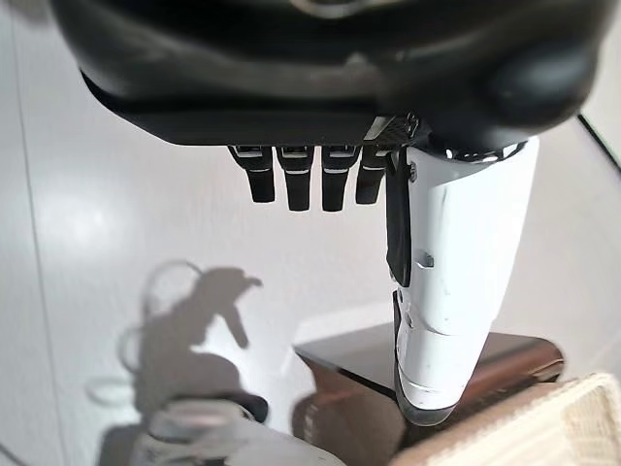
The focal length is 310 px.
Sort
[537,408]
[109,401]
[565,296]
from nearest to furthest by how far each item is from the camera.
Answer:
[537,408] → [109,401] → [565,296]

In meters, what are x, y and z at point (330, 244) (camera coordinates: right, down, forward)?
(0.026, 0.037, 0.720)

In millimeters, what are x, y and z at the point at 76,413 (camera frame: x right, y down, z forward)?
(-386, 294, 496)

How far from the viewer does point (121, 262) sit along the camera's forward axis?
1.889 ft

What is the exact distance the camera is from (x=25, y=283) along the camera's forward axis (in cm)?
52.1

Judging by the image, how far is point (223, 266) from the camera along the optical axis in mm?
633

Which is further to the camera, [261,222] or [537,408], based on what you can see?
[261,222]

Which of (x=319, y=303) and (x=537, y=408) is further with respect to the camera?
(x=319, y=303)

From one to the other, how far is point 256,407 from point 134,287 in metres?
0.313

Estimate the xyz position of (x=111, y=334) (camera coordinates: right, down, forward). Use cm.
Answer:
(-35.8, 18.3, 54.1)

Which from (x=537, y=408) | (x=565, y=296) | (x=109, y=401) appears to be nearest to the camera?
(x=537, y=408)

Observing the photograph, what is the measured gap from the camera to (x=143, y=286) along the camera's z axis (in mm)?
576

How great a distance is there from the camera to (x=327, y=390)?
2.057 feet

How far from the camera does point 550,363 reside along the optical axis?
39.9 centimetres

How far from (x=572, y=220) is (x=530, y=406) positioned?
2.859 feet

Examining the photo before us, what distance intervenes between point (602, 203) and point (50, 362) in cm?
149.5

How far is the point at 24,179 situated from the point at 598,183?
1.552 metres

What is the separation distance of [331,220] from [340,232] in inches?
1.35

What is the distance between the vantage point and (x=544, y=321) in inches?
32.19

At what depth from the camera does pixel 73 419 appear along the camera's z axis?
49.2 cm

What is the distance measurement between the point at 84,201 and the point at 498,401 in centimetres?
72.1

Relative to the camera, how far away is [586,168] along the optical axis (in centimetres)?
105.7

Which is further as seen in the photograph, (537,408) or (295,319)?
(295,319)
